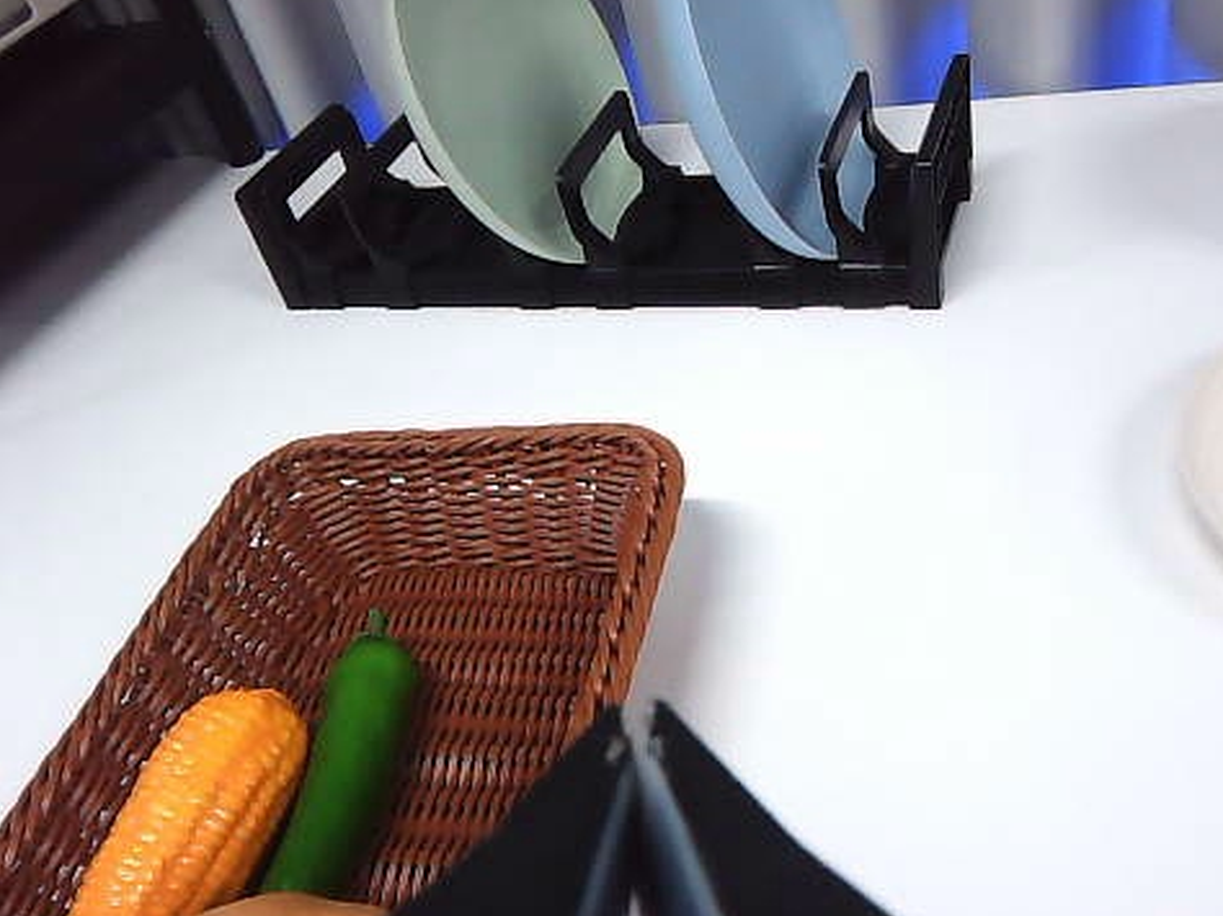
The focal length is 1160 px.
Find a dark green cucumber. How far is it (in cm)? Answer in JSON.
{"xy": [344, 759], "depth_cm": 39.1}
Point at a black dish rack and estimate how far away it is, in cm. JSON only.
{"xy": [664, 269], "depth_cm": 63.7}
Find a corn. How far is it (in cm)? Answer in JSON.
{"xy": [184, 824], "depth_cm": 36.0}
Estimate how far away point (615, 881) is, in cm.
10.4
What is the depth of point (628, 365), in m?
0.613
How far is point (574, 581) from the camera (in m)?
0.478
